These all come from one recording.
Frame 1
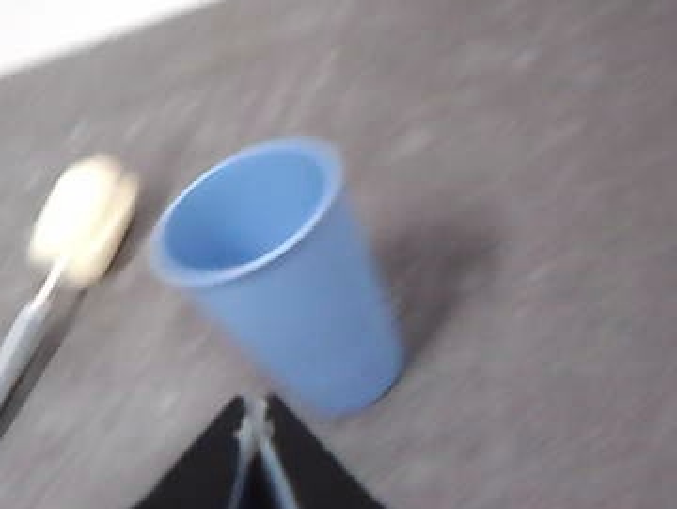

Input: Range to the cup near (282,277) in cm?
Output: 31.2 cm
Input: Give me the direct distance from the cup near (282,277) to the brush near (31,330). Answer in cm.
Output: 28.0 cm
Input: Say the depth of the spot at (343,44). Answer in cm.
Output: 64.4 cm
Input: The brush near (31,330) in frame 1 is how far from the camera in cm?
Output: 52.6 cm
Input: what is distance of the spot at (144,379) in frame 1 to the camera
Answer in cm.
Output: 45.6 cm
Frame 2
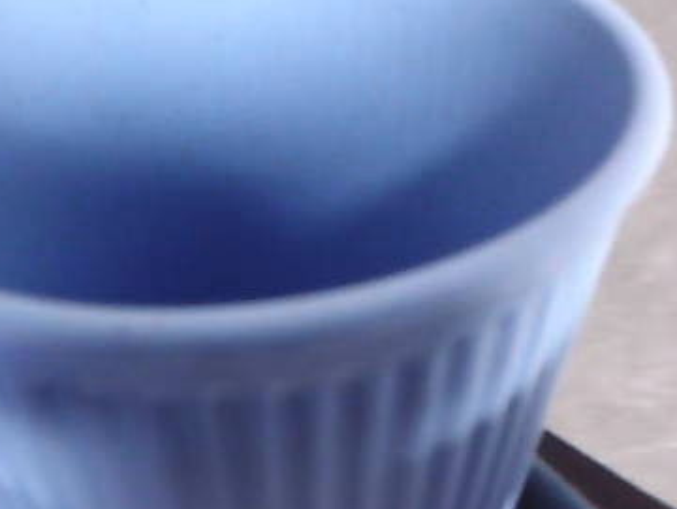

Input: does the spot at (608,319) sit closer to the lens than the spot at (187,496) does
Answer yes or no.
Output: no
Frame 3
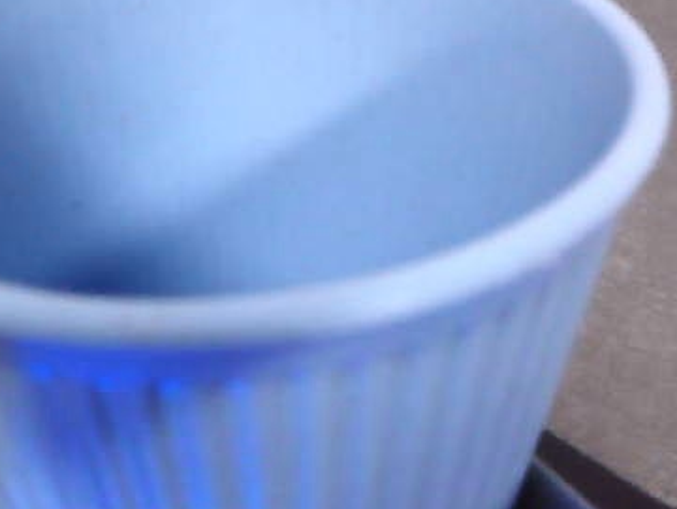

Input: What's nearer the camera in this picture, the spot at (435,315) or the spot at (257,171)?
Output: the spot at (435,315)
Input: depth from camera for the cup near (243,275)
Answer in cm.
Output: 13.1 cm
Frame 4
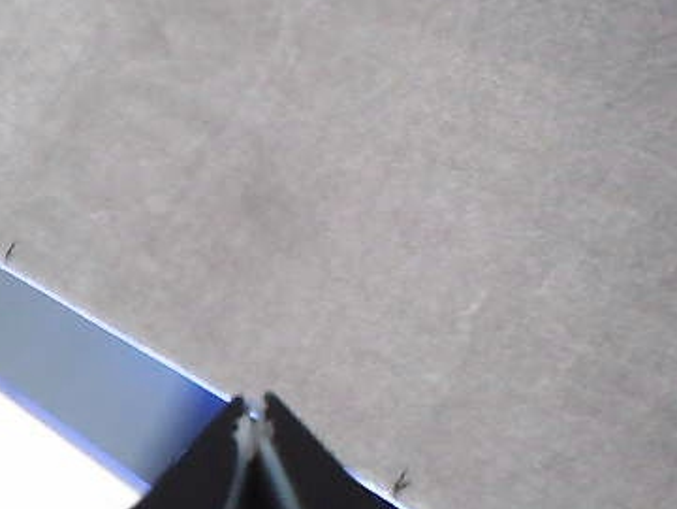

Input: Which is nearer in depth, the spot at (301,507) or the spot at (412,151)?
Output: the spot at (301,507)
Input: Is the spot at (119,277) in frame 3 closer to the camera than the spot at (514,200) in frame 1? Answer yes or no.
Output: yes
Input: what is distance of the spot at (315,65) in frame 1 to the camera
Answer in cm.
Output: 64.0 cm
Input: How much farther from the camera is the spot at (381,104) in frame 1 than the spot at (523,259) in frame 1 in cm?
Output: 15.1 cm
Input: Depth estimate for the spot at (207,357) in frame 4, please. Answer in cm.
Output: 36.0 cm
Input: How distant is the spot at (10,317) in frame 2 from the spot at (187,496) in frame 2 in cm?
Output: 2.2 cm
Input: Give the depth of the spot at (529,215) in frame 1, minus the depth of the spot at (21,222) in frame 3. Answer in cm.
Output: 32.2 cm
